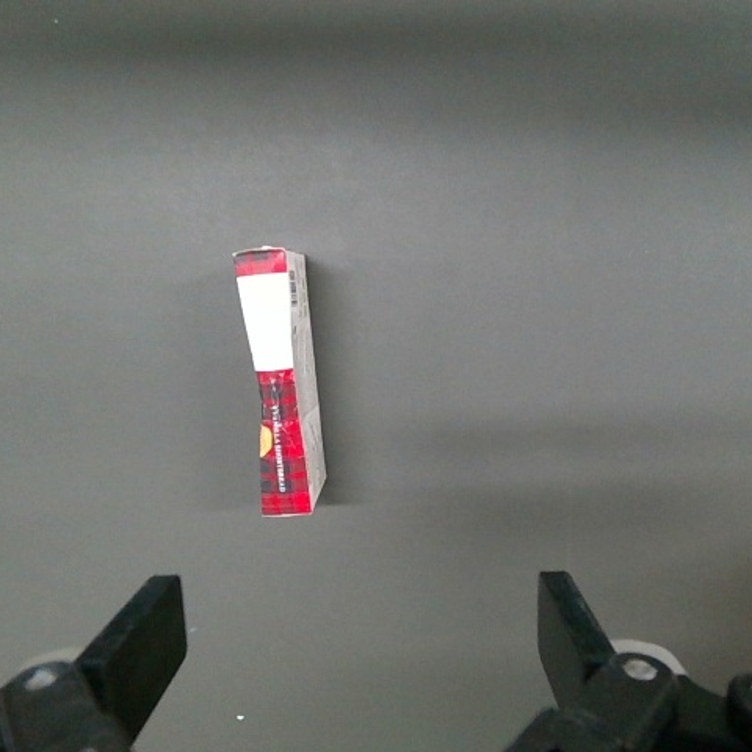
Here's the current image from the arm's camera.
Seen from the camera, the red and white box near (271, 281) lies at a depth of 44.0 cm.
